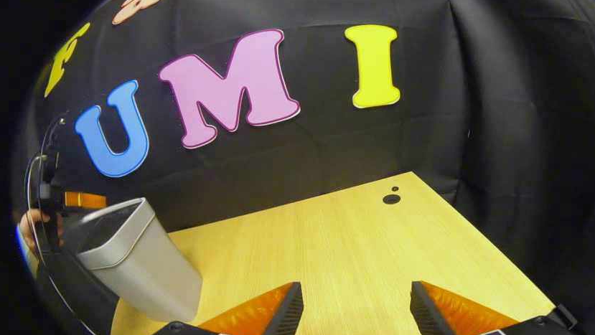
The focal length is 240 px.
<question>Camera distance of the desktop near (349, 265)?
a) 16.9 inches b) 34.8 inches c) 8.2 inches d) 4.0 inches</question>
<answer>a)</answer>
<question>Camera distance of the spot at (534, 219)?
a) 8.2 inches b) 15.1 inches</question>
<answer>b)</answer>
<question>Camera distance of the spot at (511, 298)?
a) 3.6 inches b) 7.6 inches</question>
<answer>b)</answer>
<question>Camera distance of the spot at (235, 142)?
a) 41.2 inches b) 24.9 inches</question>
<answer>b)</answer>
